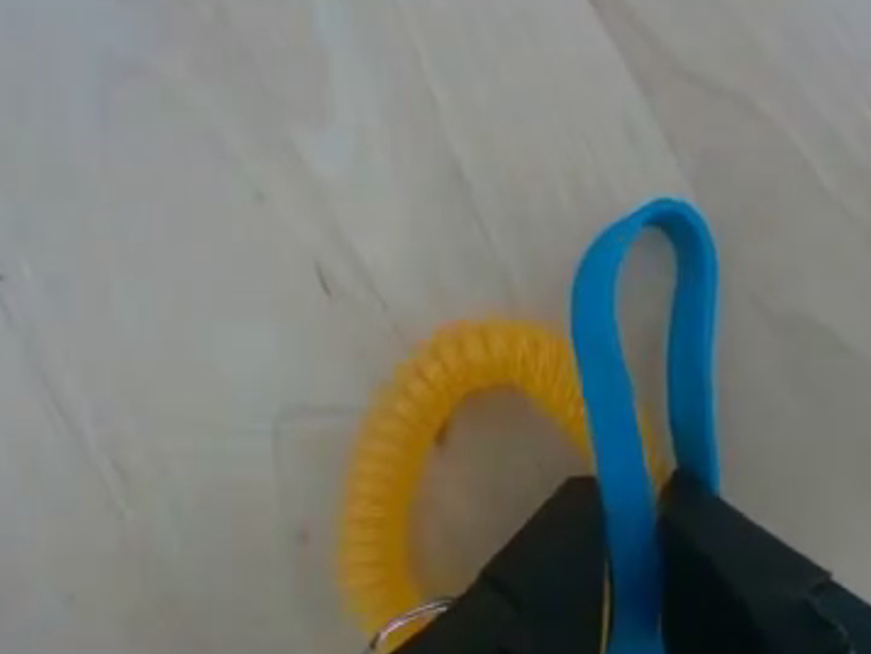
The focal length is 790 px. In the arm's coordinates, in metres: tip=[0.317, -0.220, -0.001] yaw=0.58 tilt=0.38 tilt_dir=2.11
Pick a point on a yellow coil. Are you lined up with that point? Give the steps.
Yellow coil: pixel (413, 457)
Going straight down, the gripper lands at: (621, 509)
Offset right in the picture ≈ -0.029 m
Offset up in the picture ≈ 0.008 m
Picture right, in the arm's axes = (cos(yaw), sin(yaw)) = (cos(0.58), sin(0.58)) = (0.836, 0.548)
Picture up, in the arm's axes = (-sin(yaw), cos(yaw)) = (-0.548, 0.836)
Move = offset right × picture right + offset up × picture up = -0.029 × (0.836, 0.548) + 0.008 × (-0.548, 0.836) = (-0.029, -0.009) m
Target = tip + move = (0.317, -0.220) + (-0.029, -0.009) = (0.288, -0.229) m
Length of the move = √((-0.029)² + (-0.009)²) = 0.030 m
Lined up (within 0.02 m)? 0.030 ≥ 0.02, so no
